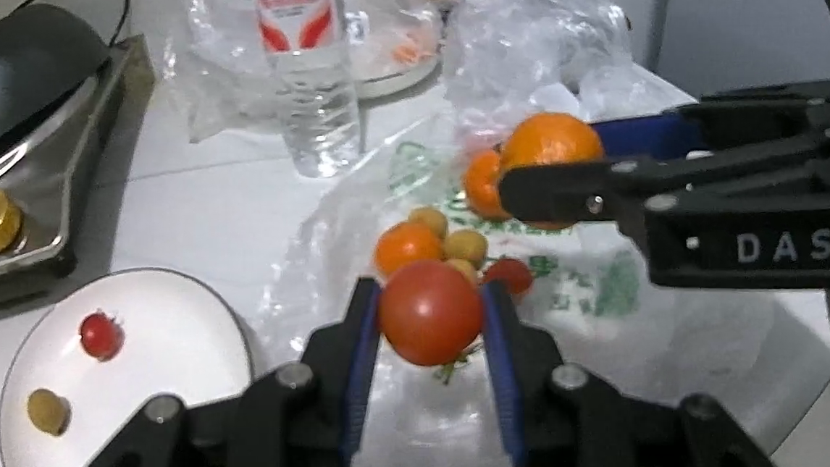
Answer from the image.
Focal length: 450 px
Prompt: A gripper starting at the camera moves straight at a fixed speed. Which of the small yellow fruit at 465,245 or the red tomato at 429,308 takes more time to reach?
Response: the small yellow fruit

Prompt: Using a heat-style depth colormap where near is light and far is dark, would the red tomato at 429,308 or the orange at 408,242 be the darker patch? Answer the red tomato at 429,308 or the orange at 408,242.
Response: the orange

